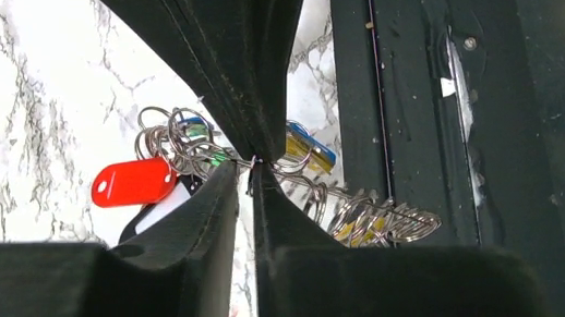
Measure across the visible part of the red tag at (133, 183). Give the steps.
Real size ≈ 2.0 cm
Endpoints: (132, 161), (135, 204)
Apparent size = √((135 − 132)² + (204 − 161)²) = 43 px
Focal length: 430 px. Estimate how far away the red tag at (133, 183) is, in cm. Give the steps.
Distance = focal length × real size ÷ apparent size = 430 × 2.0 ÷ 43 = 20.0 cm
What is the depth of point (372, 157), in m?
0.35
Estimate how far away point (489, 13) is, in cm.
36.4
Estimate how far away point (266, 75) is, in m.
0.12
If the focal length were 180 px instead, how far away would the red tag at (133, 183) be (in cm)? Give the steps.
Distance = focal length × real size ÷ apparent size = 180 × 2.0 ÷ 43 = 8.4 cm
